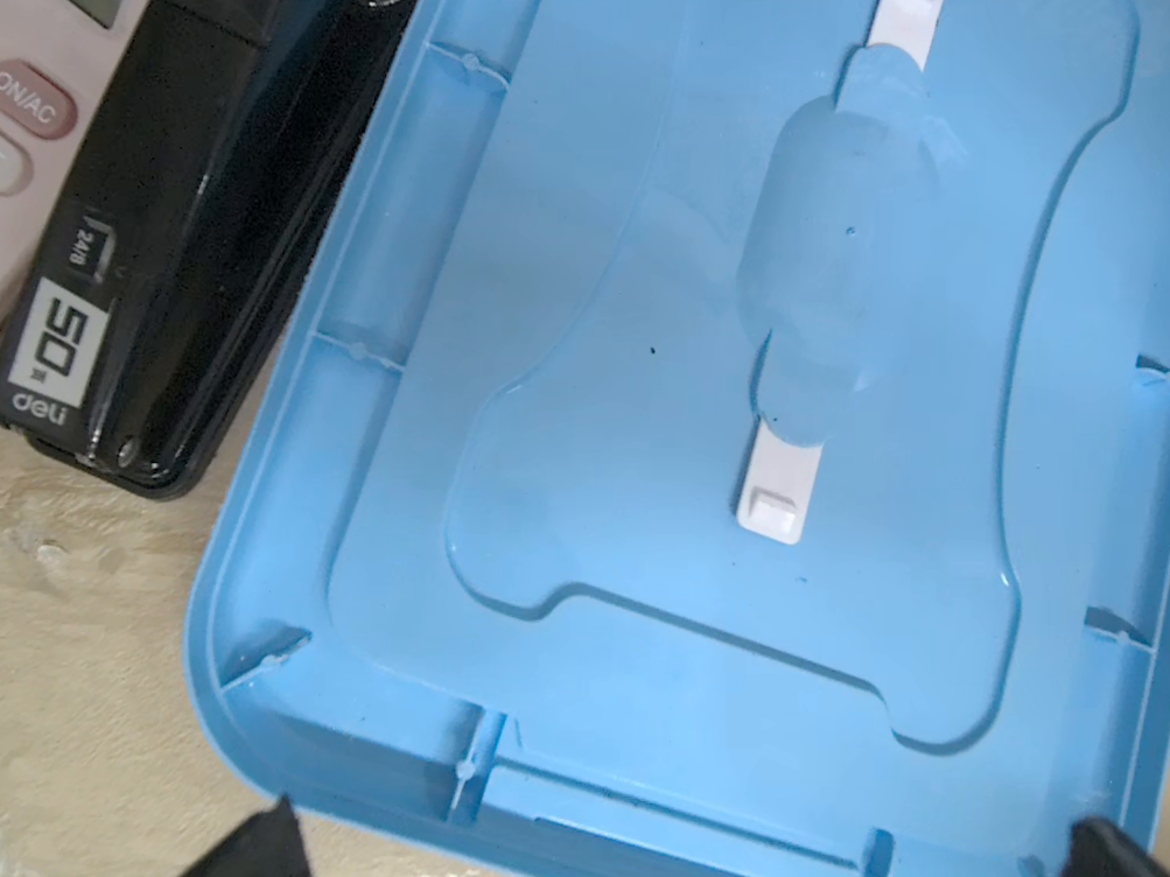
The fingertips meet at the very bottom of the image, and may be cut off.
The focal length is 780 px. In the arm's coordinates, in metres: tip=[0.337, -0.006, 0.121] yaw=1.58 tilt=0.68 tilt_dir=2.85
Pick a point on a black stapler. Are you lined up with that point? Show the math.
Black stapler: at (214, 140)
Going straight down, the gripper lands at: (577, 721)
Gap right in the image ≈ -0.076 m
Gap up in the image ≈ 0.110 m
Image right, in the arm's axes = (cos(yaw), sin(yaw)) = (cos(1.58), sin(1.58)) = (-0.009, 1.000)
Image up, in the arm's axes = (-sin(yaw), cos(yaw)) = (-1.000, -0.009)
Move = gap right × image right + gap up × image up = -0.076 × (-0.009, 1.000) + 0.110 × (-1.000, -0.009) = (-0.109, -0.077) m
Target = tip + move = (0.337, -0.006) + (-0.109, -0.077) = (0.228, -0.083) m
Distance to move = √((-0.109)² + (-0.077)²) = 0.133 m
Lined up (within 0.02 m)? 0.133 ≥ 0.02, so no
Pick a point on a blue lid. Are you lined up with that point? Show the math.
Blue lid: at (633, 373)
Going straight down, the gripper lands at: (577, 721)
Gap right in the image ≈ 0.013 m
Gap up in the image ≈ 0.081 m
Image right, in the arm's axes = (cos(yaw), sin(yaw)) = (cos(1.58), sin(1.58)) = (-0.009, 1.000)
Image up, in the arm's axes = (-sin(yaw), cos(yaw)) = (-1.000, -0.009)
Move = gap right × image right + gap up × image up = 0.013 × (-0.009, 1.000) + 0.081 × (-1.000, -0.009) = (-0.081, 0.012) m
Target = tip + move = (0.337, -0.006) + (-0.081, 0.012) = (0.256, 0.006) m
Distance to move = √((-0.081)² + 0.012²) = 0.082 m
Lined up (within 0.02 m)? 0.082 ≥ 0.02, so no
